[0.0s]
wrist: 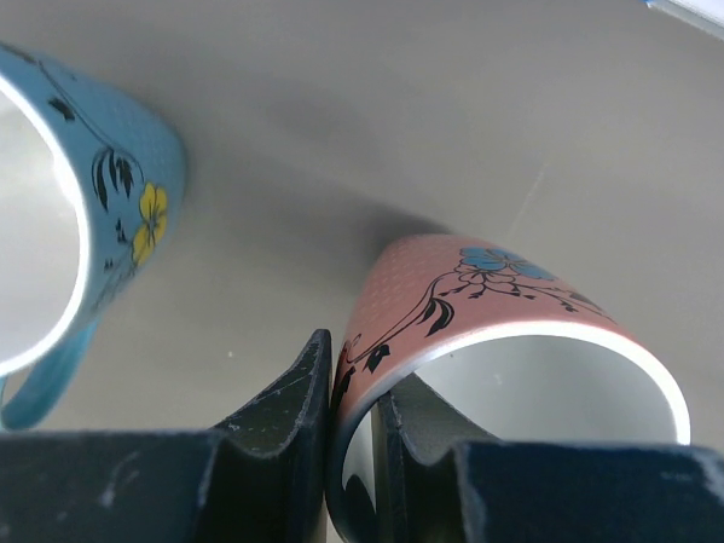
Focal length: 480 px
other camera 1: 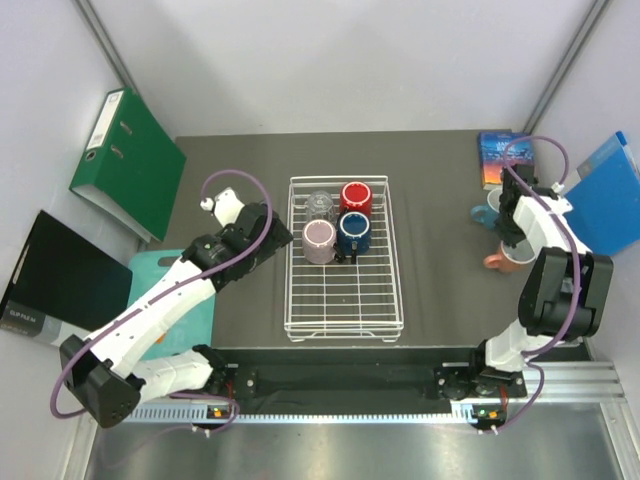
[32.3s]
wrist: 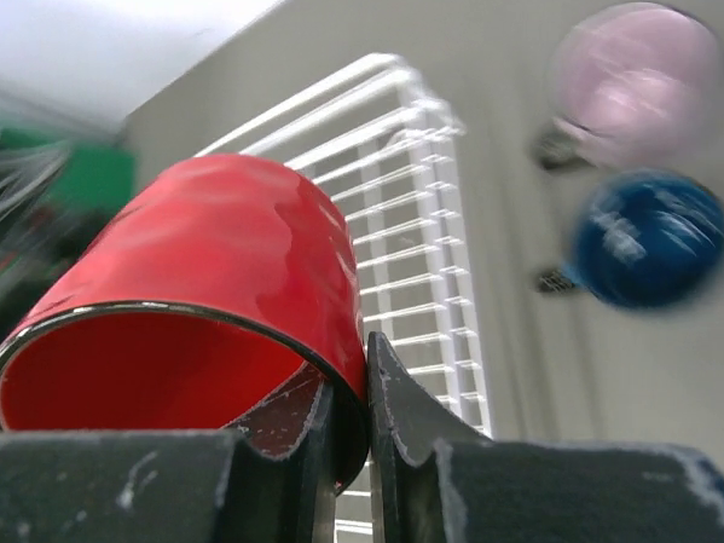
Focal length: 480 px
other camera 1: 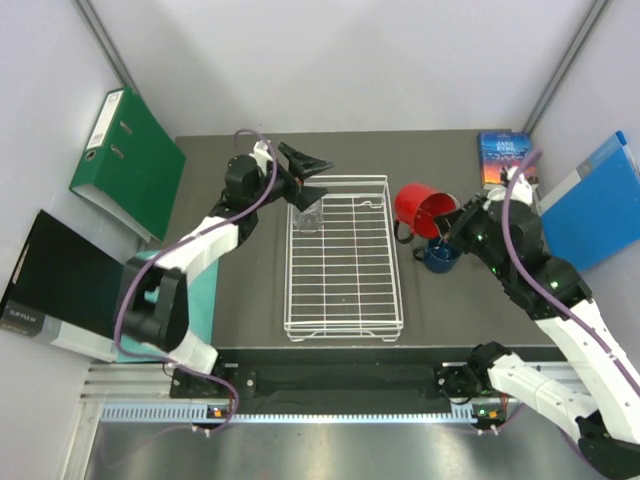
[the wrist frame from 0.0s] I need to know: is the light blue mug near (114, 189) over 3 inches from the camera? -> Yes
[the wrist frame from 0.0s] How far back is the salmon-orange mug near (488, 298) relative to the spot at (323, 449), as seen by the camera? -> 0.8 inches
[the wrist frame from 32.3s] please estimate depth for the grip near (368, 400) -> 3.6 inches
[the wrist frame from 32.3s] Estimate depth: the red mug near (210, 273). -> 3.9 inches
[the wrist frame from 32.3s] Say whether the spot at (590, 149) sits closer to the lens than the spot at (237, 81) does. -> Yes
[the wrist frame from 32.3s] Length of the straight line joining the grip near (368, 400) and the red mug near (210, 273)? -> 1.7 inches
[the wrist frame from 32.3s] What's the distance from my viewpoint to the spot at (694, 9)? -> 14.4 inches
